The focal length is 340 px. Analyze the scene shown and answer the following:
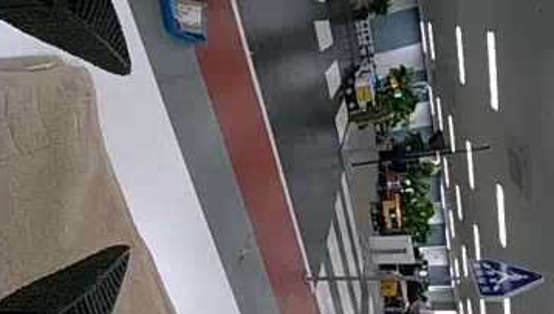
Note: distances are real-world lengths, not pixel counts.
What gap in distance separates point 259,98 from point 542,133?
3457 millimetres

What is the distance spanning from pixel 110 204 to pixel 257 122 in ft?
8.509

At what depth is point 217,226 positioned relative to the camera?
2.048m

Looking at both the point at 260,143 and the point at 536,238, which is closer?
the point at 260,143

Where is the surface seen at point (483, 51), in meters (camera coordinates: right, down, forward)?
(3.540, -1.807, 5.862)

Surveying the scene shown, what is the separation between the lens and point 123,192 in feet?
1.261

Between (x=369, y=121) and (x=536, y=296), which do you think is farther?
(x=369, y=121)

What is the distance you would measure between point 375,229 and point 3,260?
9438 millimetres

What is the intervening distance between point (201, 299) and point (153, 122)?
26.9cm

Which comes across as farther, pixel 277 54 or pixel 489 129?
pixel 489 129

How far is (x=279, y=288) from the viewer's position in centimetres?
281.7

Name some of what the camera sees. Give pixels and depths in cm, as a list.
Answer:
- towel [44, 169]: 29.6 cm

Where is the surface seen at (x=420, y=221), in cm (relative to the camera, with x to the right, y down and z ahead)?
(430.8, 196.3, 1023.7)

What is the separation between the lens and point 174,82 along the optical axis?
6.065ft

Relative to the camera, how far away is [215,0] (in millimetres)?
2506

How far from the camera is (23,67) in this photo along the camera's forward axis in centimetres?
29.9

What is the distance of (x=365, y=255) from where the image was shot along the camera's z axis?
749.5 cm

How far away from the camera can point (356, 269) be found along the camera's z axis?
6.344 meters
